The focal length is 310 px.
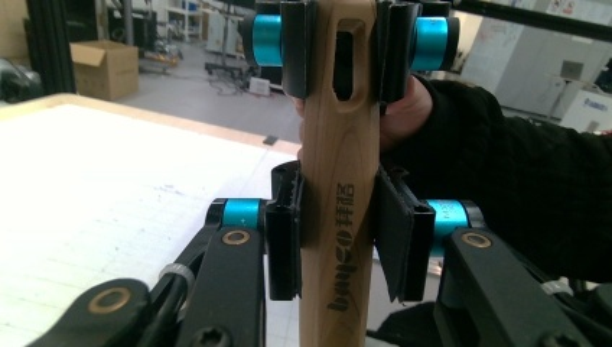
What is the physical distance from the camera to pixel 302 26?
0.248ft

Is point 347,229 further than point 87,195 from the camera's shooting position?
No

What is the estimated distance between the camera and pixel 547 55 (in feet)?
12.016

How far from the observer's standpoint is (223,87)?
333.5 cm

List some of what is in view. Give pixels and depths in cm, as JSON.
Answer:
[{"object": "wooden handle", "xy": [339, 180], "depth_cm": 8.4}]

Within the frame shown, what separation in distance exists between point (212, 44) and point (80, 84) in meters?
2.161

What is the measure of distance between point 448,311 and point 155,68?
12.949ft

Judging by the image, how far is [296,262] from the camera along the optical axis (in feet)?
0.254

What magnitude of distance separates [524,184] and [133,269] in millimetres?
337

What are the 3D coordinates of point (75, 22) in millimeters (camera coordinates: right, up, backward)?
(-2162, 1414, -2915)

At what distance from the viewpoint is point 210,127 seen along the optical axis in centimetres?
60.7

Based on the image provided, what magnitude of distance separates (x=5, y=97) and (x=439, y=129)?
262.2 centimetres

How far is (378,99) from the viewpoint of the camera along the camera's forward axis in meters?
0.084

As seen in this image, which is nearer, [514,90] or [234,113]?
[234,113]

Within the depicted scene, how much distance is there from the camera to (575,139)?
260 mm

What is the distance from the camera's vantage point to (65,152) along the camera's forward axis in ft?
1.394

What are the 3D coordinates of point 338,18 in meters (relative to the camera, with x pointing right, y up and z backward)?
(0.008, 0.040, -0.080)

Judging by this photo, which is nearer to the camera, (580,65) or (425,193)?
(425,193)
